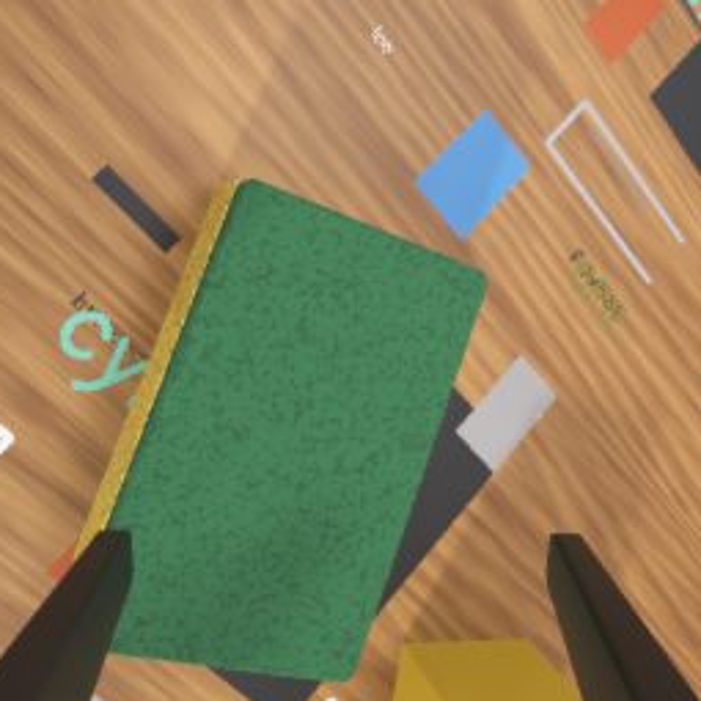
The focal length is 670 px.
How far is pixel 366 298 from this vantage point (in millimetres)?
153

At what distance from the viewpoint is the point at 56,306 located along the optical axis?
161 millimetres

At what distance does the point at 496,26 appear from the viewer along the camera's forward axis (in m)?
0.183

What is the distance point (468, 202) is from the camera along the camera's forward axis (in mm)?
193

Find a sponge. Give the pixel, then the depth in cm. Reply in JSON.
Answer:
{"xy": [281, 435], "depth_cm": 15.3}

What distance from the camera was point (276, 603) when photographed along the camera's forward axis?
161mm

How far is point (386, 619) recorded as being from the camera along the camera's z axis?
21.4cm

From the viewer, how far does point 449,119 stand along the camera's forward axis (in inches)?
7.28
